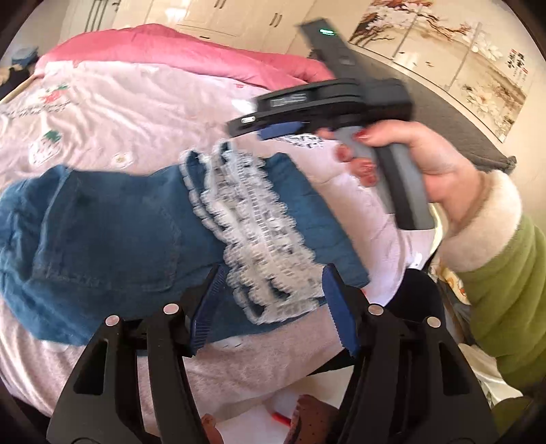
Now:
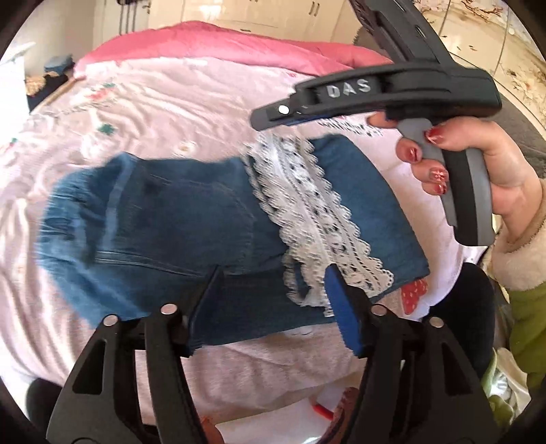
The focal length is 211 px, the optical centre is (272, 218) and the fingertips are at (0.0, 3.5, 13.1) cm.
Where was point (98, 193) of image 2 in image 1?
[36, 204]
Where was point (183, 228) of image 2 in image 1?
[112, 242]
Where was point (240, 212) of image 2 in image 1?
[168, 226]
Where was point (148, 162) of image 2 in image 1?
[82, 173]
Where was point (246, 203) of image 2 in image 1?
[175, 216]
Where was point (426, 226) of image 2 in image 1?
[363, 237]
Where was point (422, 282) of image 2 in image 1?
[363, 290]
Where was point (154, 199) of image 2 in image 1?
[86, 213]
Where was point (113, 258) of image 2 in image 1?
[44, 272]
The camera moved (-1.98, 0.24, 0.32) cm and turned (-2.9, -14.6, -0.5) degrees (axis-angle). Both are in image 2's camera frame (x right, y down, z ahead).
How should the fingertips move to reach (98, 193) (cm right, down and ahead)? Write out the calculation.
In image 1: (36, 204)
Lens distortion: too large to triangulate
Depth by eye ≈ 11.5 cm
Right of the camera ≈ -12.9 cm
Down from the camera ≈ -1.9 cm
From the fingertips = (right, down, depth) − fingertips = (-12.9, -1.9, 11.5) − (0.0, 3.5, 13.1) = (-12.9, -5.4, -1.6) cm
Is that point where the fingertips would close? no
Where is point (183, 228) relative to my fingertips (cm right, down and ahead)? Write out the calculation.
In image 1: (112, 242)
Lens distortion: too large to triangulate
Depth by eye ≈ 14.3 cm
Right of the camera ≈ -6.5 cm
Down from the camera ≈ 0.7 cm
From the fingertips = (right, down, depth) − fingertips = (-6.5, 0.7, 14.3) − (0.0, 3.5, 13.1) = (-6.5, -2.8, 1.2) cm
Is that point where the fingertips would close? no
